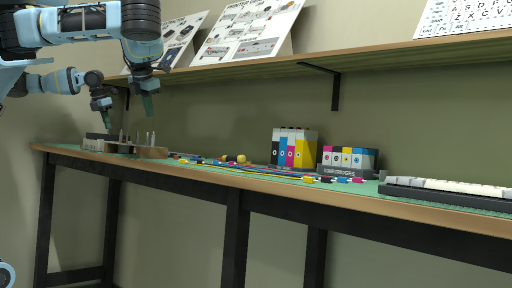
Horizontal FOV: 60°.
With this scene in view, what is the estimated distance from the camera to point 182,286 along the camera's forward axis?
1842 mm

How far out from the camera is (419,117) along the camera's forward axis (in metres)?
1.148

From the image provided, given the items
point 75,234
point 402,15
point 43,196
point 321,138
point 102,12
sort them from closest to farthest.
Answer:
point 102,12 < point 402,15 < point 321,138 < point 43,196 < point 75,234

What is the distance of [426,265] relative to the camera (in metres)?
1.113

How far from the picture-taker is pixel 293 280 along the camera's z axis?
141.8 centimetres

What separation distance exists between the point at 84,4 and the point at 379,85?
797 millimetres

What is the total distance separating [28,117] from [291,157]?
131.3cm

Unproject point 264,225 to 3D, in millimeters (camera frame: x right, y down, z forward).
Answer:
(29, 281, 1525)

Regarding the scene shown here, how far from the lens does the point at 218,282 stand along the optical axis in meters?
1.680

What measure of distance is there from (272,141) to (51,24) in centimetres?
68.9

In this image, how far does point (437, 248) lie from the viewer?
72.0 centimetres

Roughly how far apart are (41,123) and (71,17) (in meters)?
1.106

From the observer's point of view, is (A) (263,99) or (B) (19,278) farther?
(B) (19,278)

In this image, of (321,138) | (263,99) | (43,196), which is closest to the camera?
(321,138)

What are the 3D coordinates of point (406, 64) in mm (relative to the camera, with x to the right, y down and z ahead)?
(387, -204, 1134)

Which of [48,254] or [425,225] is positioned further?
[48,254]

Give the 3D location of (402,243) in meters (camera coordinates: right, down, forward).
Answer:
(0.253, 0.172, 0.764)

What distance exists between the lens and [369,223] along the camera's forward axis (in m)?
0.812

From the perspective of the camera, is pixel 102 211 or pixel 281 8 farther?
pixel 102 211

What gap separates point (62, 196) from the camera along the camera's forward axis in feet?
6.894

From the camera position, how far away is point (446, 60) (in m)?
1.052

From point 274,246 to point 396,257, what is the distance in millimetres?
444

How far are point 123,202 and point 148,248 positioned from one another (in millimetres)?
321
